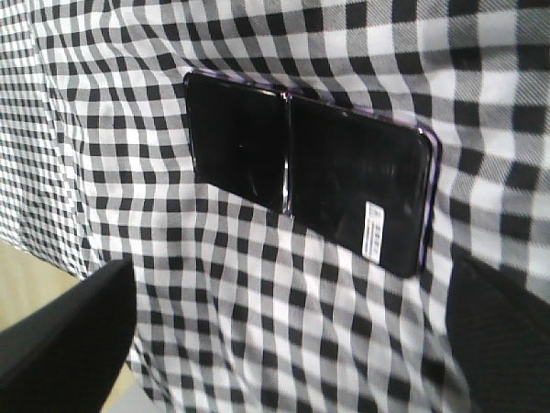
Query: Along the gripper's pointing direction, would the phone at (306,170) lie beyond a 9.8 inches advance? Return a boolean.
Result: False
